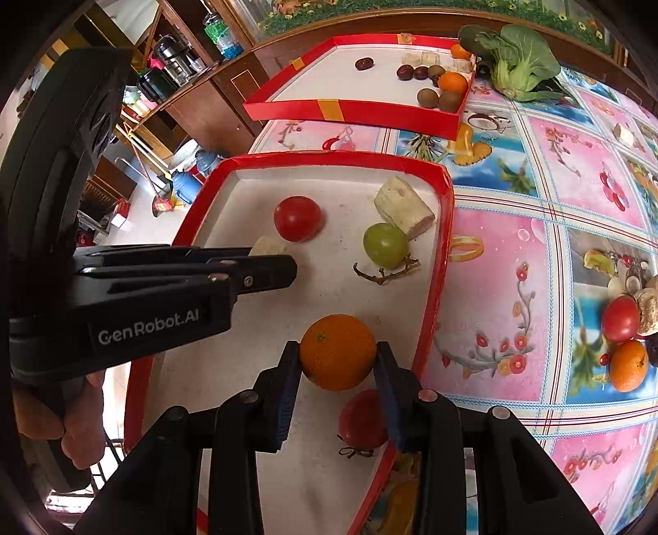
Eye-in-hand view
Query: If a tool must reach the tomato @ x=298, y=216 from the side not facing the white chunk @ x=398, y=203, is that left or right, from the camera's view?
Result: left
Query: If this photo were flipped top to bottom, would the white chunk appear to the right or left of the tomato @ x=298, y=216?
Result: right
